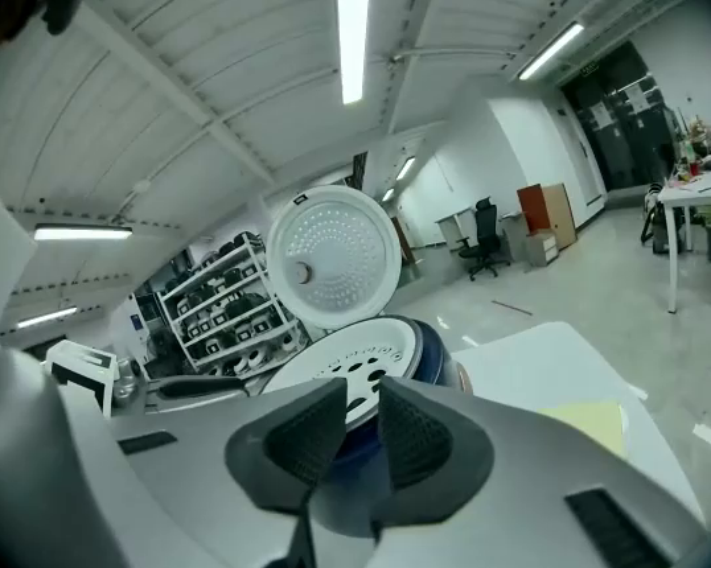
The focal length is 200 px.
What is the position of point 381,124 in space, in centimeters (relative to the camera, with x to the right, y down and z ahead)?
(38.8, -252.4, 262.7)

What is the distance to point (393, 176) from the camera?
175.09 inches

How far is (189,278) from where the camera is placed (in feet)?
8.669

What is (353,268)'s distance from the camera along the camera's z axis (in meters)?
0.360

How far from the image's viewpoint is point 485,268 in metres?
2.750

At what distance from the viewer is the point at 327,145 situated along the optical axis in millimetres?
2732

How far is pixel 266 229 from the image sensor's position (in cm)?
291.7

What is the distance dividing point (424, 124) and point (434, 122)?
0.188m

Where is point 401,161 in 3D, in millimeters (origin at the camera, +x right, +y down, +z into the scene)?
(1011, -2757, 3986)

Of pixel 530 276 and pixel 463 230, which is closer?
pixel 530 276

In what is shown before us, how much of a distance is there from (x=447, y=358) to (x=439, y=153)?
14.427 ft

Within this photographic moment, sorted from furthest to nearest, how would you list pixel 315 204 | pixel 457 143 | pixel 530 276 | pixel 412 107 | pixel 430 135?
pixel 430 135 → pixel 457 143 → pixel 412 107 → pixel 530 276 → pixel 315 204

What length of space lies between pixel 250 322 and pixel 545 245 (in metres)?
4.080

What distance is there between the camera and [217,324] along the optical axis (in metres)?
2.732

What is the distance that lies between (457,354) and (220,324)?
10.753 ft

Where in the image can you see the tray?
(349, 355)

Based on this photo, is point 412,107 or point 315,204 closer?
point 315,204

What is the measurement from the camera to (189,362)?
105.34 inches
